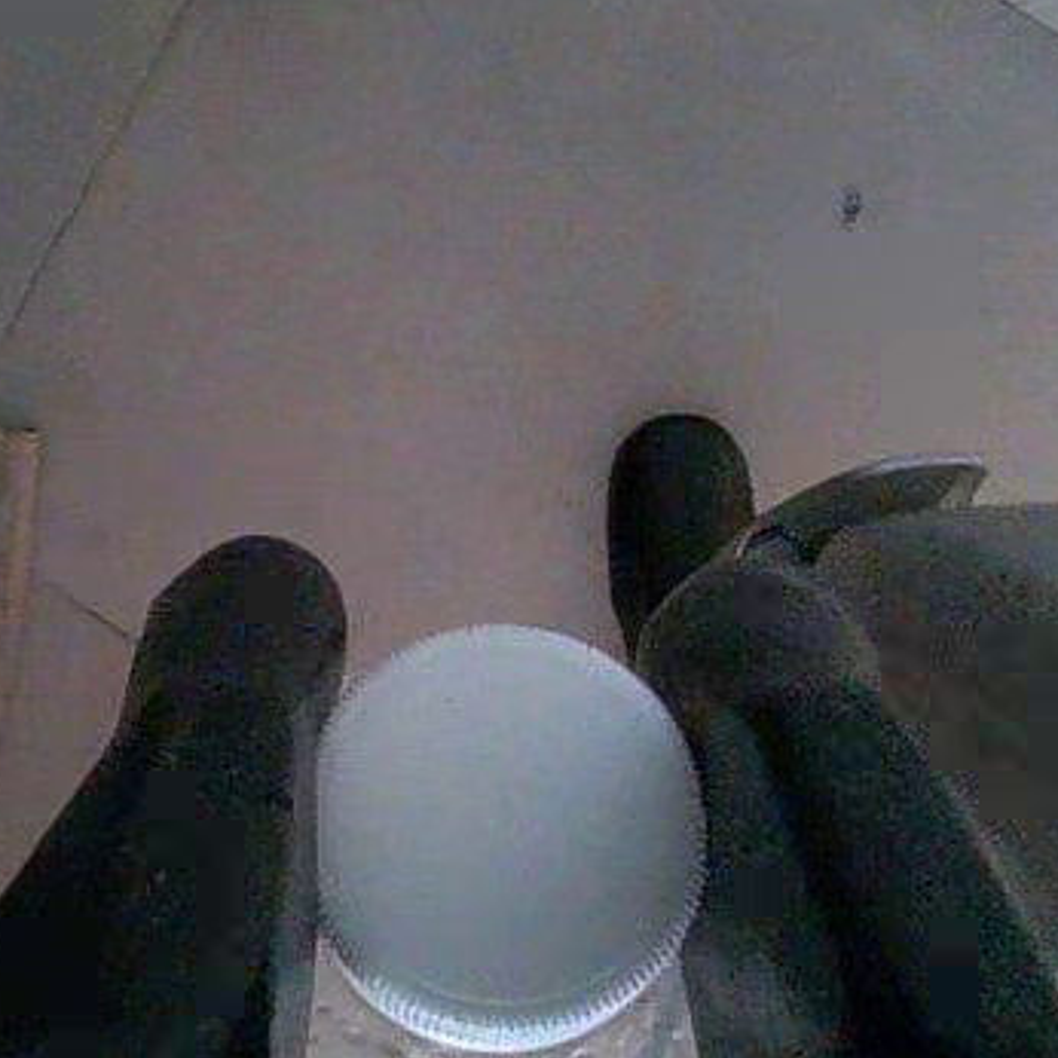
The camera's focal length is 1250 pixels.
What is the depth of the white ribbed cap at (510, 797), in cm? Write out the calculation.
True size ~ 2.9 cm
Edges: (510, 628), (510, 1050)
Size in the image = 1050 - 628 = 422 px
Distance = focal length * true size / size in the image = 1250 * 2.9 / 422 = 8.6 cm
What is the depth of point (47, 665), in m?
0.664
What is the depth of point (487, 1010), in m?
0.082
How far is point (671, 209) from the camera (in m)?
0.598
